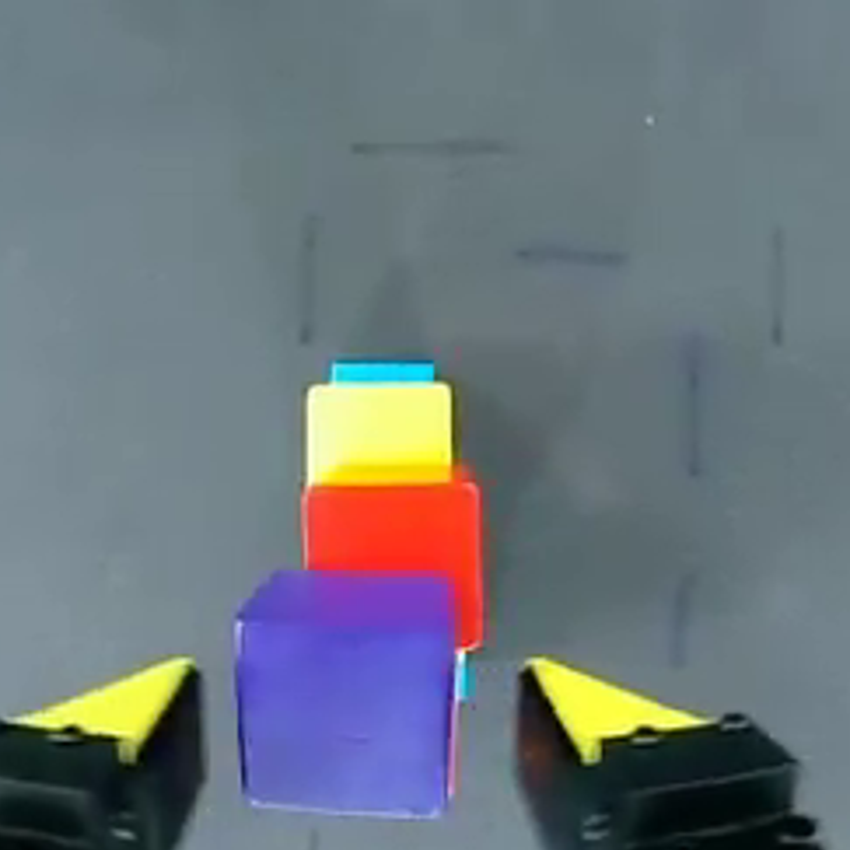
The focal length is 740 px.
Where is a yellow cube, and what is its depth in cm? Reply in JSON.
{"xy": [376, 431], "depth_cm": 15.1}
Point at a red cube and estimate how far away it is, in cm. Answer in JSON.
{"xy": [358, 526], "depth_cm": 12.5}
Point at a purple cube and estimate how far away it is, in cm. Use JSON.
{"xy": [344, 673], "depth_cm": 9.3}
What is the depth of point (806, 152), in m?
0.224
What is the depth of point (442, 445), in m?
0.150
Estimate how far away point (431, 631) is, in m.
0.093
